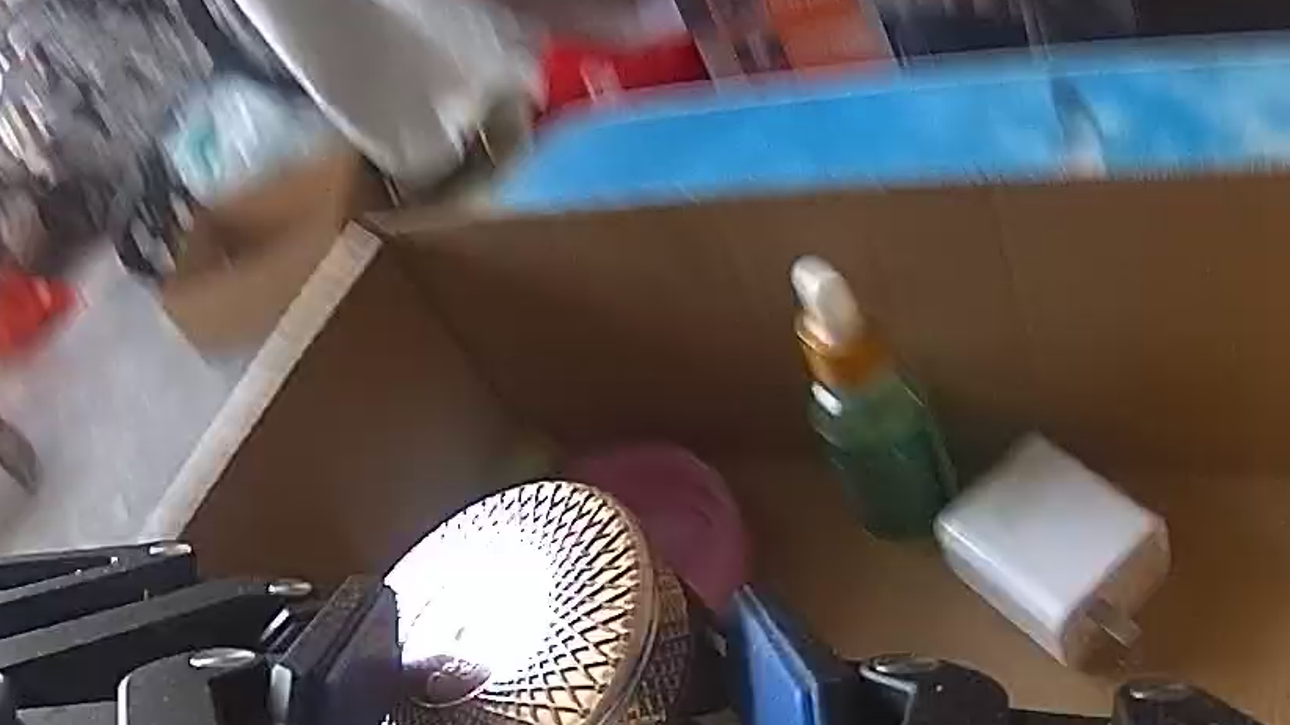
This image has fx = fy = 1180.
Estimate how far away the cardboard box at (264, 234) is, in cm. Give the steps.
True size ~ 34.2 cm
Edge pixels: (184, 337), (333, 149)
Apparent size = sqrt((333 - 184)**2 + (337 - 149)**2) = 240 px
Depth = focal length * true size / apparent size = 1180 * 34.2 / 240 = 168.2 cm
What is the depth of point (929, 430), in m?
0.330
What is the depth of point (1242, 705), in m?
0.265
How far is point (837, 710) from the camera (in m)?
0.099
